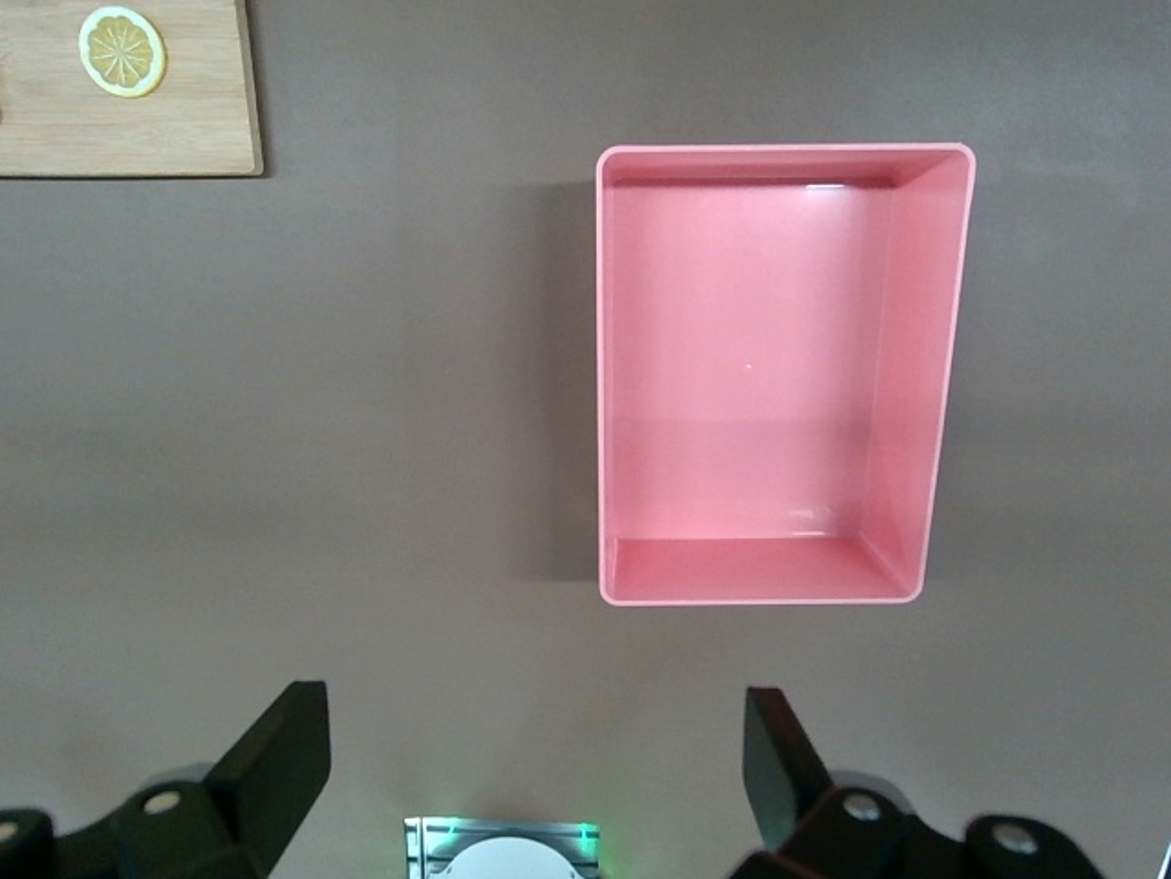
### Which direction on screen, down or up, brings the pink bin near x=778, y=282 to the wooden cutting board near x=63, y=129?
up

### When the pink bin near x=778, y=282 is moved to the wooden cutting board near x=63, y=129, does it go right or left in the photo?
left

### Does the pink bin near x=778, y=282 come in narrower than 62 cm? Answer yes or no.
yes

